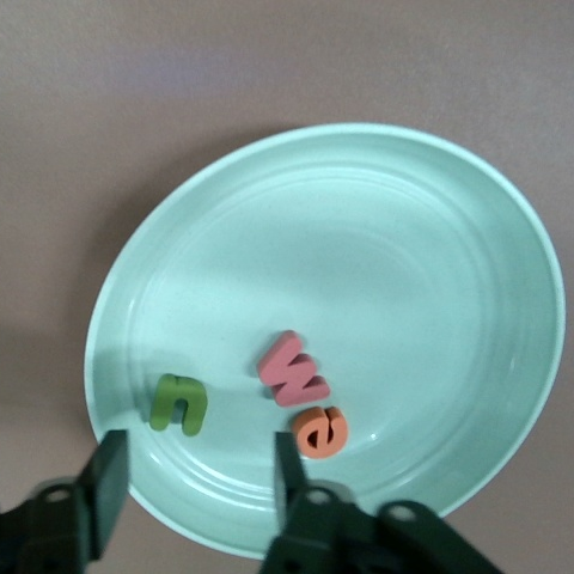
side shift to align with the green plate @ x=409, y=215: 83 millimetres right
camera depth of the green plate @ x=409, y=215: 188 millimetres
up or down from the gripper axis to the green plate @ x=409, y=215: up
